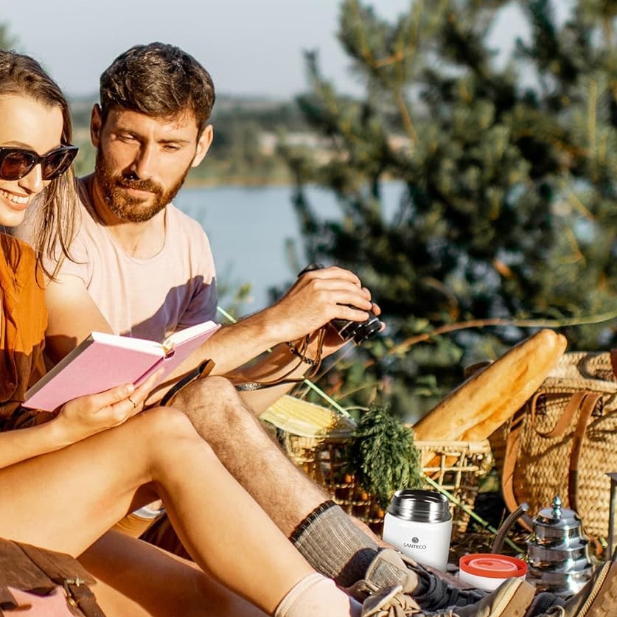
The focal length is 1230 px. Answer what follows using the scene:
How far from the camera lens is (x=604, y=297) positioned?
533cm

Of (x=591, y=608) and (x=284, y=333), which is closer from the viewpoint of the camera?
(x=591, y=608)

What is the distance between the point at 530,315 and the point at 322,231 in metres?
1.26

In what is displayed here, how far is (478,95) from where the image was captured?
5.89 meters

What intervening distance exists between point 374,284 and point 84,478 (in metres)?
3.50

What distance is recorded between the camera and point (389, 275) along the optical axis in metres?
5.99

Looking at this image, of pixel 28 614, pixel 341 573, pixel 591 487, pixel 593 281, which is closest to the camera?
pixel 28 614

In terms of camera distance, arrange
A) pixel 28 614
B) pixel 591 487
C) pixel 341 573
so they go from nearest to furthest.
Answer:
pixel 28 614 → pixel 341 573 → pixel 591 487

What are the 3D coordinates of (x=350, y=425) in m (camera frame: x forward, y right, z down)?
(4.09, 0.14, 0.39)

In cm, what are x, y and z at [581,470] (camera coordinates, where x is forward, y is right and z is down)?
(404, 90, 53)

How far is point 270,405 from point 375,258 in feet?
8.04

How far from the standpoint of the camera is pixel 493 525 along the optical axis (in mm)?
4487

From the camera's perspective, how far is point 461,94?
581 cm

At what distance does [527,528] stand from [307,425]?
0.82 m

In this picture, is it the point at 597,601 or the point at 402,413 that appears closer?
the point at 597,601

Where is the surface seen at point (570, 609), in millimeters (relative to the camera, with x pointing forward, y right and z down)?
(2666, 573, 657)

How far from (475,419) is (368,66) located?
240cm

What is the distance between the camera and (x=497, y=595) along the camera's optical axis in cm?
258

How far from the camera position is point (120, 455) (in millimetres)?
2658

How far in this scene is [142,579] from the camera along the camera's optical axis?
9.52ft

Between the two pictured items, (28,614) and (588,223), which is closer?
(28,614)

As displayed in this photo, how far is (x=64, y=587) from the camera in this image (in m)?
2.58

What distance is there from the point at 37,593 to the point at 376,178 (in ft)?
13.0
